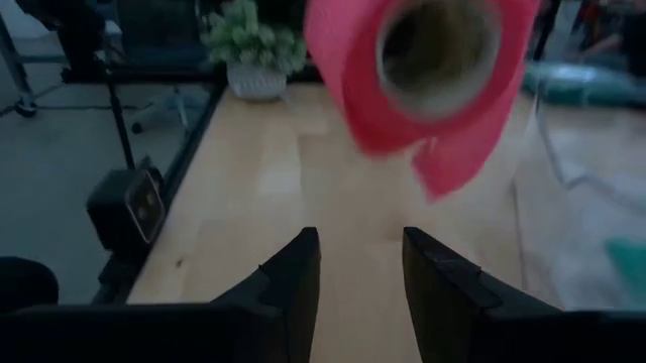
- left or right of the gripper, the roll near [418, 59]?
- Right.
